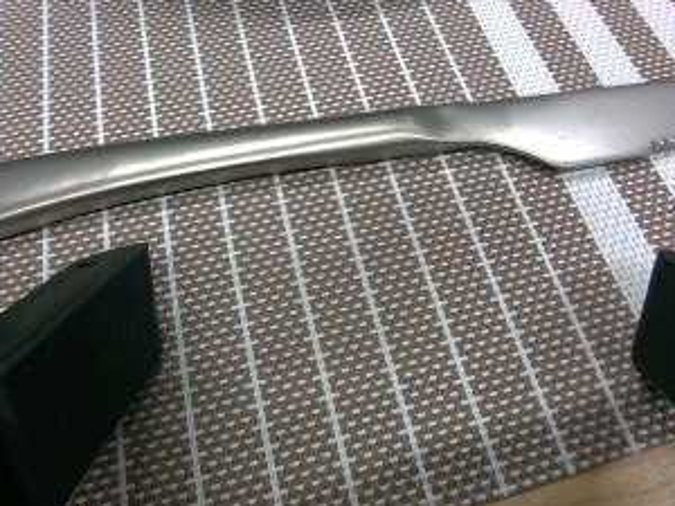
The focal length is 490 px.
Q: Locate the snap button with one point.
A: I can't find the snap button in this picture.
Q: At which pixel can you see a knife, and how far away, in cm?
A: 325,147, 11.0 cm
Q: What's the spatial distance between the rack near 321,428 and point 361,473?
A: I can't find the rack in this picture.
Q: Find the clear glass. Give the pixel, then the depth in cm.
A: I can't answer that: there isn't a clear glass in the photo.
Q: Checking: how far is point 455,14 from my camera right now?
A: About 13.4 cm.
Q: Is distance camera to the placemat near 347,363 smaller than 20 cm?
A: Yes.
